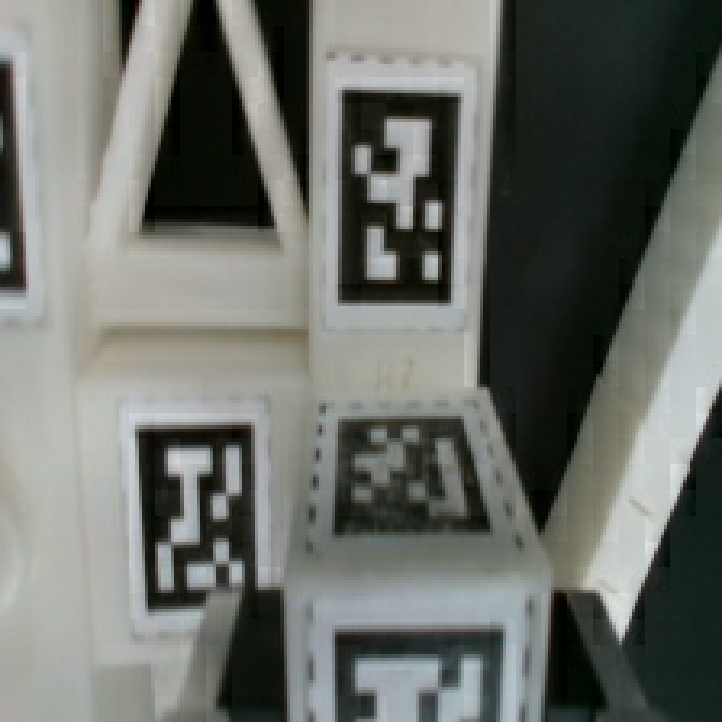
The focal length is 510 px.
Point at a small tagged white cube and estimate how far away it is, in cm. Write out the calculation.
Pixel: (198, 475)
Edges: (130, 517), (269, 517)
Size in the image = 269 - 130 = 139 px
Actual size ~ 2.6 cm
Depth = focal length * actual size / size in the image = 510 * 2.6 / 139 = 9.5 cm
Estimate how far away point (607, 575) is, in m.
0.18
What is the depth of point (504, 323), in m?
0.19
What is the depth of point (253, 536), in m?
0.10
